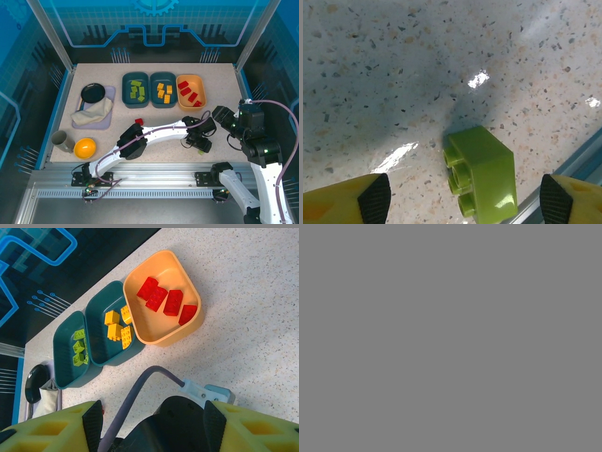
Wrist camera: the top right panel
Say the move that gets the fingers lined up with the green brick at (481, 176). -> Right: 0.6 cm, up: 0.0 cm
How much reach is still needed along the approach axis to get level with the green brick at (481, 176)? -> 0.5 cm
